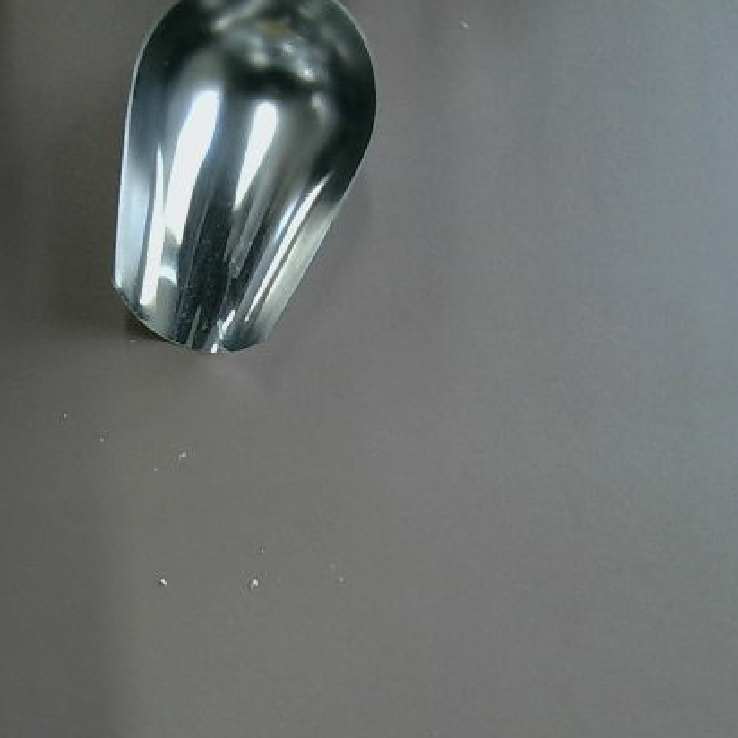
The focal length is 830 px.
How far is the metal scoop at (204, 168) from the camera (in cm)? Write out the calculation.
Actual size ≈ 9.1 cm
Edges: (125, 160), (349, 183)
Apparent size = √((349 - 125)² + (183 - 160)²) = 225 px
Depth = focal length × actual size / apparent size = 830 × 9.1 / 225 = 33.6 cm
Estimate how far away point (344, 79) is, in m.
0.331
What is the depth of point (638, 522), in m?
0.368
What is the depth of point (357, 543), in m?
0.363
